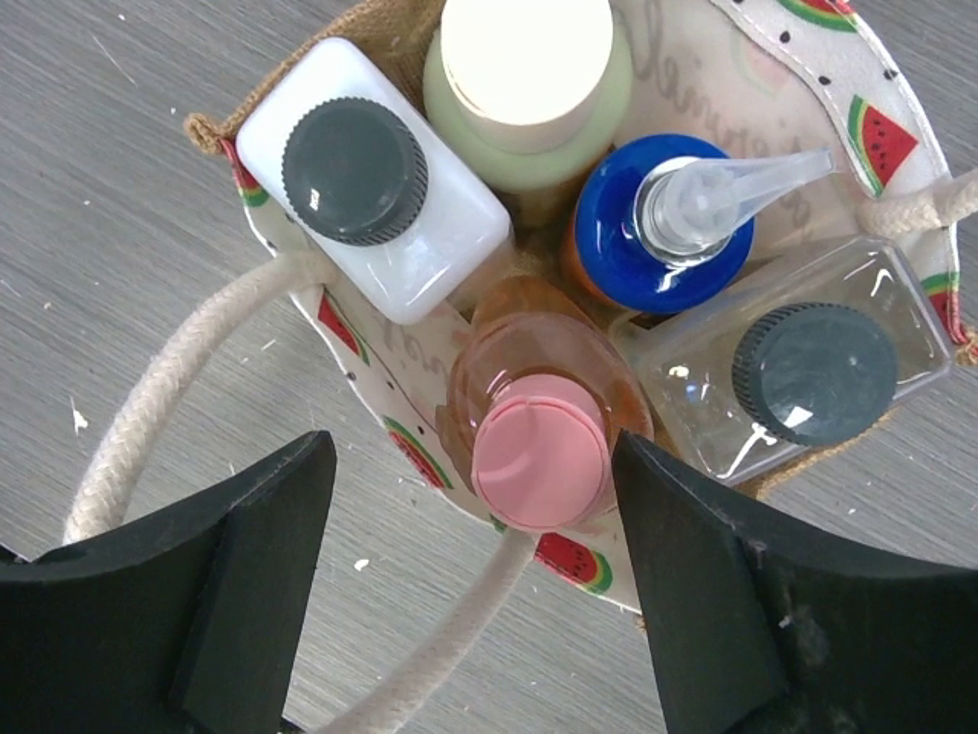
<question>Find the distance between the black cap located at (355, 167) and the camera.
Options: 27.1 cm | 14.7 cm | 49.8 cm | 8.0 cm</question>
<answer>14.7 cm</answer>
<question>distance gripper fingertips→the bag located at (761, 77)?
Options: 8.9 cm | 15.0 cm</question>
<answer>15.0 cm</answer>
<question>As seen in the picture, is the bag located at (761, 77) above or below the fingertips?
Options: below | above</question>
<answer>above</answer>
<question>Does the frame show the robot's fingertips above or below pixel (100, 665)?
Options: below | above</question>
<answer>above</answer>
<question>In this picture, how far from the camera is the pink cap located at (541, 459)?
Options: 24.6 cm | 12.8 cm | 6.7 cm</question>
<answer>12.8 cm</answer>
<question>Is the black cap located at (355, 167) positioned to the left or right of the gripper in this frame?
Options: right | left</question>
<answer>left</answer>
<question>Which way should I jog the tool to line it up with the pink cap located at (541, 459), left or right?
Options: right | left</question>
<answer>right</answer>
